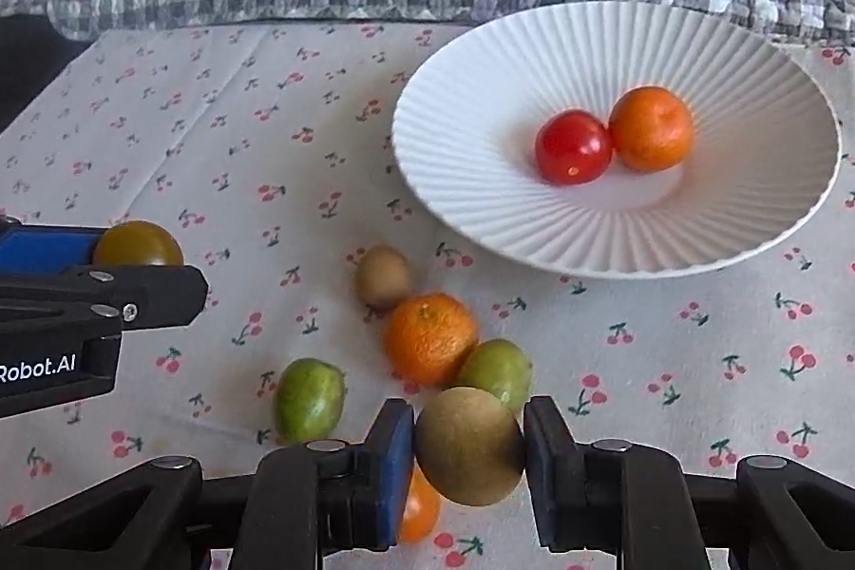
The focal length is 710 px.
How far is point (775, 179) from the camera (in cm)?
30.3
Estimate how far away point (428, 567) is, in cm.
22.9
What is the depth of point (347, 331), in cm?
30.5
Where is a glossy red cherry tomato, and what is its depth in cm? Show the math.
Position in the image: (573, 147)
Endpoints: (535, 147), (612, 147)
Size in pixels = 612 − 535 = 77 px
True size ≈ 3.7 cm
Distance = focal length × true size ÷ size in pixels = 710 × 3.7 ÷ 77 = 34.1 cm
